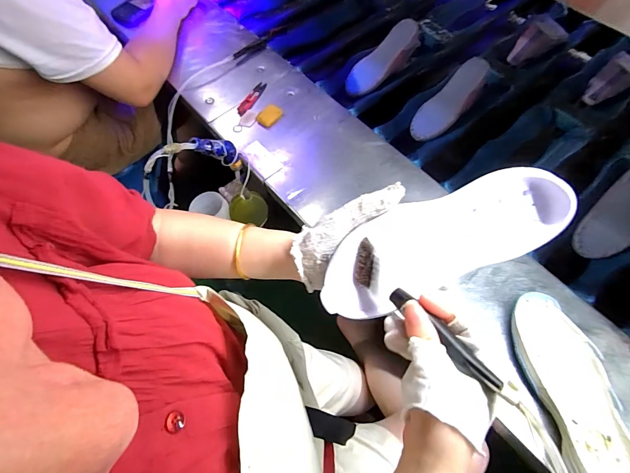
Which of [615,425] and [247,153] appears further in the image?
[247,153]

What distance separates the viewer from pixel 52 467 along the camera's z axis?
6.2 centimetres

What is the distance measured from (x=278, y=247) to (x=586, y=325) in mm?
493

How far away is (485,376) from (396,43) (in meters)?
0.801

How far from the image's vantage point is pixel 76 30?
0.571m

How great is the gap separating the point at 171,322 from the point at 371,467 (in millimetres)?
372

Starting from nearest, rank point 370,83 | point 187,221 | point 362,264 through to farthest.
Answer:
point 362,264, point 187,221, point 370,83

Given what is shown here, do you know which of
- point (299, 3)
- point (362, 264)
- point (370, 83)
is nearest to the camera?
point (362, 264)

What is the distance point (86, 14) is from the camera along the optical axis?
0.583 m

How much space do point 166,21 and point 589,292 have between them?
105.7cm

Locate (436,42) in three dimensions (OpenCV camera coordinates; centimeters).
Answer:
(32.5, -51.9, 91.8)

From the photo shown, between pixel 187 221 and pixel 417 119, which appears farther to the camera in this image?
pixel 417 119

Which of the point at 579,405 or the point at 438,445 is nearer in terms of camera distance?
the point at 438,445

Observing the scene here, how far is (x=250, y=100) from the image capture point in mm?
738

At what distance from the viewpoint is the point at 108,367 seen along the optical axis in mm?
205

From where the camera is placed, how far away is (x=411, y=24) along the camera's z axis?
2.639 feet

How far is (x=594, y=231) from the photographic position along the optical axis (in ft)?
2.042

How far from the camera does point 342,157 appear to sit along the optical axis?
0.672m

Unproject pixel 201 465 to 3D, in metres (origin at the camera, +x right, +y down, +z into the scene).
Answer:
(-0.071, 0.142, 0.212)

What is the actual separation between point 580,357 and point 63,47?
0.931 meters

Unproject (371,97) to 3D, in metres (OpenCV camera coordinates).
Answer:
(0.137, -0.336, 0.828)

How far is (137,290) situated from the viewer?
9.86 inches

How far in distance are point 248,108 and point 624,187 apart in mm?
732
